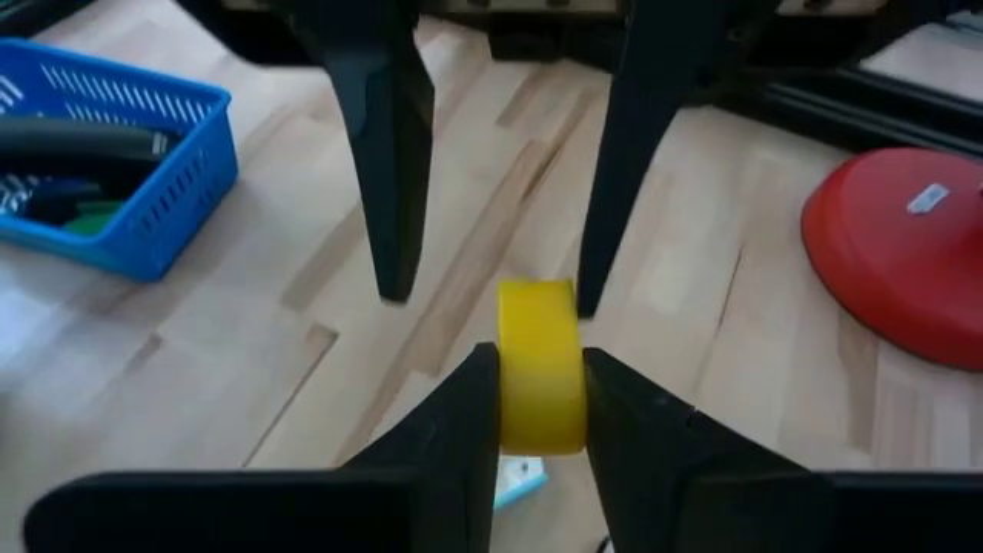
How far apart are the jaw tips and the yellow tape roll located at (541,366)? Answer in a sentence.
From the end effector fingertips to the yellow tape roll located at (541,366) it is 0.9 cm.
